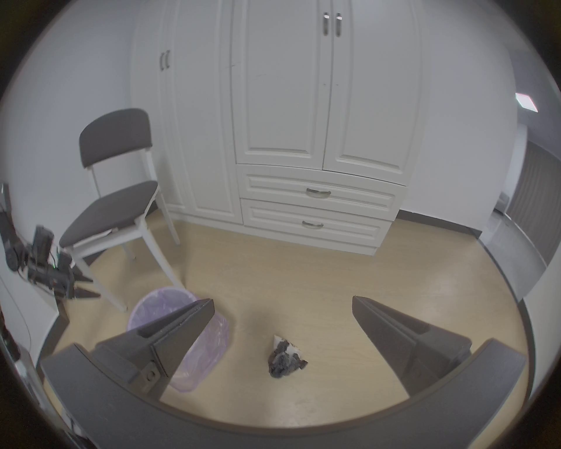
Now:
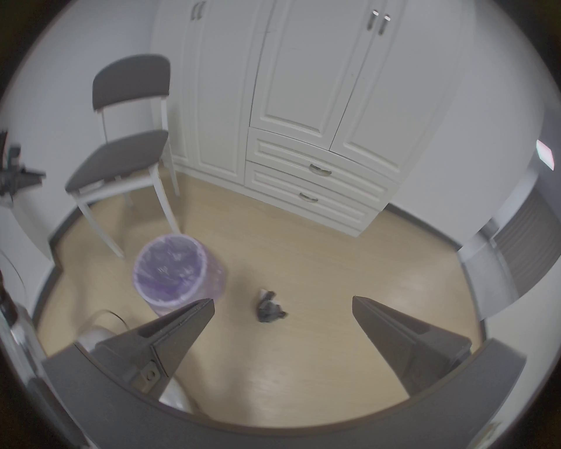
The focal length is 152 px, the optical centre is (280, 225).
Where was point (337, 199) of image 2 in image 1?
[343, 219]
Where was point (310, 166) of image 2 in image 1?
[307, 190]
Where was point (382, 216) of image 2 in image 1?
[395, 226]
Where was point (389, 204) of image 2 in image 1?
[400, 211]
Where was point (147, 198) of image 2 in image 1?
[148, 249]
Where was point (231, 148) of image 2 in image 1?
[224, 188]
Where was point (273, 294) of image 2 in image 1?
[287, 343]
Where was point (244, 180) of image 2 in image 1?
[243, 219]
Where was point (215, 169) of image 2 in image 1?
[212, 212]
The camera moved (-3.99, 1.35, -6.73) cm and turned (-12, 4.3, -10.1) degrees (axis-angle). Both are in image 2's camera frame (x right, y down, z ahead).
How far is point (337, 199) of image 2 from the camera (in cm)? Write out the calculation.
In image 1: (343, 219)
Lens distortion: small
Corrected for the turn = (343, 219) rotated by (12, -4.3, 10.1) degrees = (334, 197)
Parallax in x = 334 − 337 = -3 px, too small to triangulate
Depth by eye ≈ 78.9 cm
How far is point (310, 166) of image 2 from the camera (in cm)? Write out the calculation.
In image 1: (307, 190)
Lens distortion: small
Corrected for the turn = (307, 190) rotated by (12, -4.3, 10.1) degrees = (306, 160)
Parallax in y = 160 − 166 = -6 px, too small to triangulate
Depth by eye ≈ 70.6 cm
